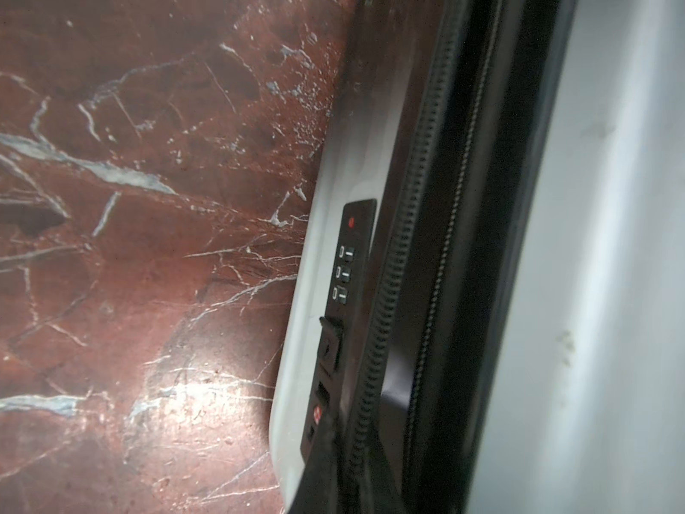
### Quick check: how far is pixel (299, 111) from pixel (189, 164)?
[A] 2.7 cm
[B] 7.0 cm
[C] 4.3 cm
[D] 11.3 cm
[B] 7.0 cm

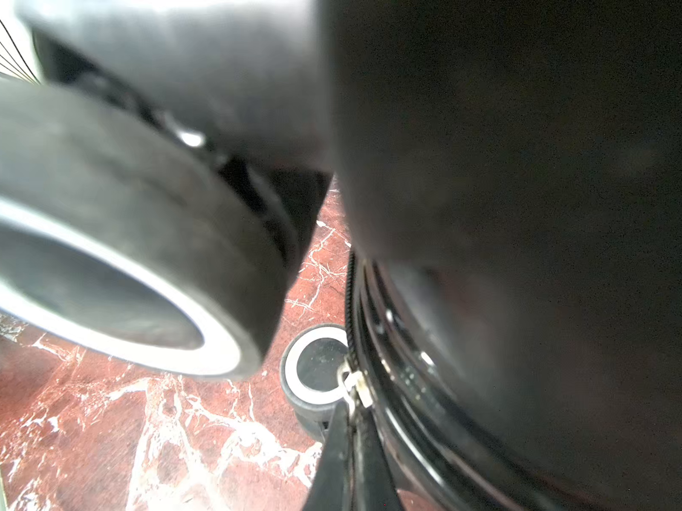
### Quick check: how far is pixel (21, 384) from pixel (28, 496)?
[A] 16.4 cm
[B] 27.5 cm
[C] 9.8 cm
[C] 9.8 cm

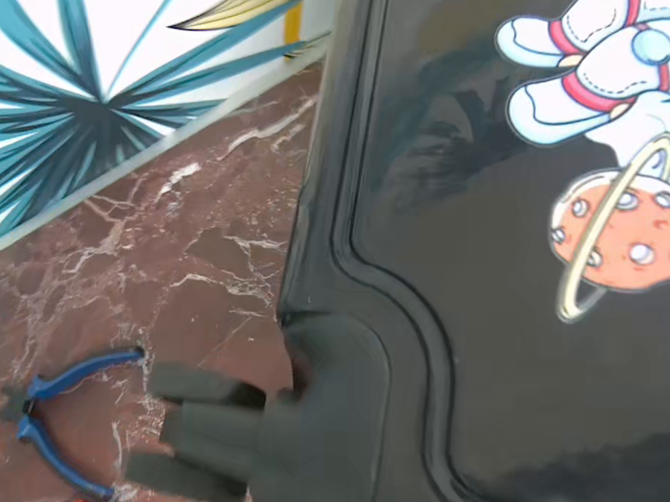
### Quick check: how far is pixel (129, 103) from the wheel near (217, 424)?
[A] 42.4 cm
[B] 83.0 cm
[A] 42.4 cm

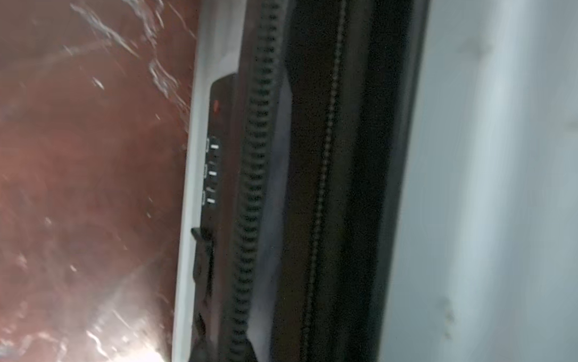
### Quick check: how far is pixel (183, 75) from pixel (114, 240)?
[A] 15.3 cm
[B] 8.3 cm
[B] 8.3 cm

